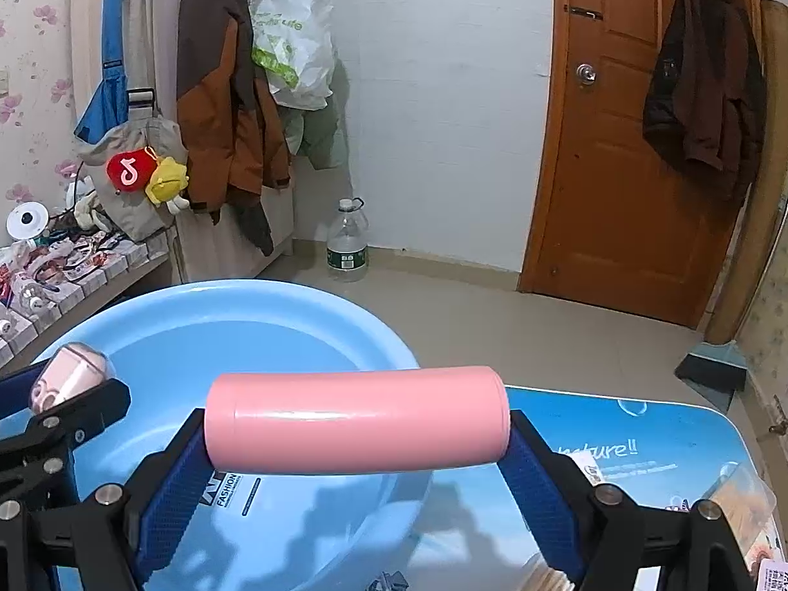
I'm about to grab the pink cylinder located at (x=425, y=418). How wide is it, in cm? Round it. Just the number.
3
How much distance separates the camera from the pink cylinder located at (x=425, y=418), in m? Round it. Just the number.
0.10
